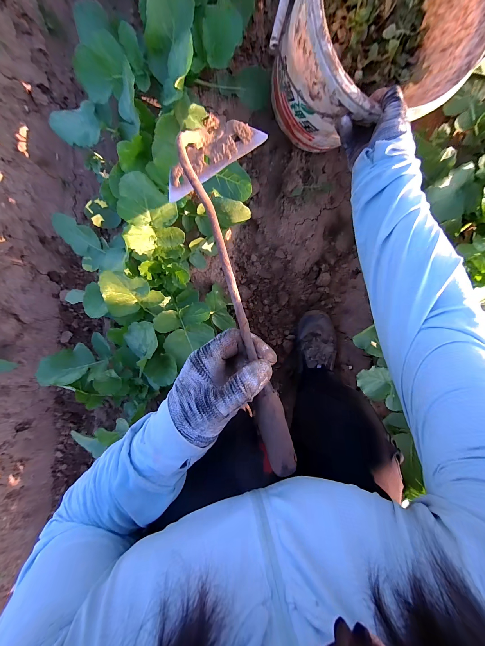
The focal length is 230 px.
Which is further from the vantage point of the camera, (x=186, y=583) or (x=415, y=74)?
(x=415, y=74)

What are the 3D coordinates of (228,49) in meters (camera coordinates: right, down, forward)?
(-0.023, -0.441, 0.368)

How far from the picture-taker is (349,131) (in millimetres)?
334

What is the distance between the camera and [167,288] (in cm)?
47.3

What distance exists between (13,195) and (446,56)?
2.867 feet

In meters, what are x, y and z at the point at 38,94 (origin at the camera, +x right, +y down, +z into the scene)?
(-0.474, -0.531, 0.530)

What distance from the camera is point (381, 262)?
0.286 m

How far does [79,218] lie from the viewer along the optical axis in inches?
25.53

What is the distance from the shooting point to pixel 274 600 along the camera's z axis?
0.145 meters

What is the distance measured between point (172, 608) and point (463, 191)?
688 millimetres

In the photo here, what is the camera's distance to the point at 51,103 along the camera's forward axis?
1.815 ft

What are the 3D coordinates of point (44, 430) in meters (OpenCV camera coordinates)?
(-0.594, 0.323, 0.685)

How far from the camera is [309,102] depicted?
1.227 feet

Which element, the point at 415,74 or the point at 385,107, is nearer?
the point at 385,107

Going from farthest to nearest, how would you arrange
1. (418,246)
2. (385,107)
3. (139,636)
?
(385,107) → (418,246) → (139,636)

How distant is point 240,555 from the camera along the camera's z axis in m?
0.164

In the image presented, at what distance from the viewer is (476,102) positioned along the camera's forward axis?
424mm

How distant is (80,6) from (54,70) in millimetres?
217

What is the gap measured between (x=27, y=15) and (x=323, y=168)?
0.728 metres

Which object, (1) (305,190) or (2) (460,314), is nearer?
(2) (460,314)

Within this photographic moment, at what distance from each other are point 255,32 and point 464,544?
2.776ft

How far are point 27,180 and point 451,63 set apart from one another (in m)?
0.858

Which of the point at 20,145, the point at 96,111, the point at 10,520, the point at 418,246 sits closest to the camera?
the point at 418,246
